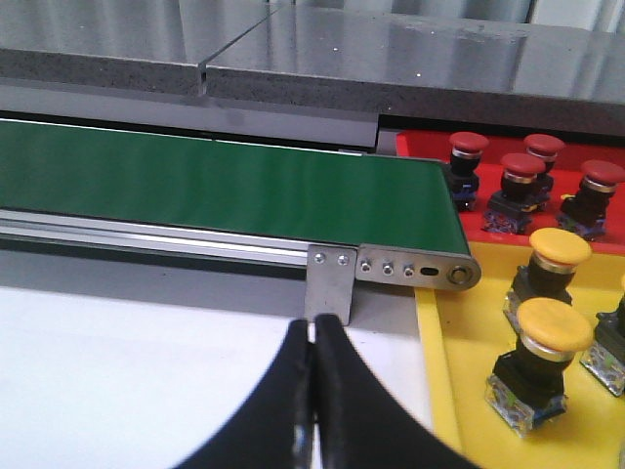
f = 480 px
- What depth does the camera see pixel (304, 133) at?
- ~63.5 centimeters
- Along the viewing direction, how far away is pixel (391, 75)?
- ~60.0 centimeters
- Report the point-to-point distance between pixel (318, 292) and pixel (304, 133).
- ~34.0 centimeters
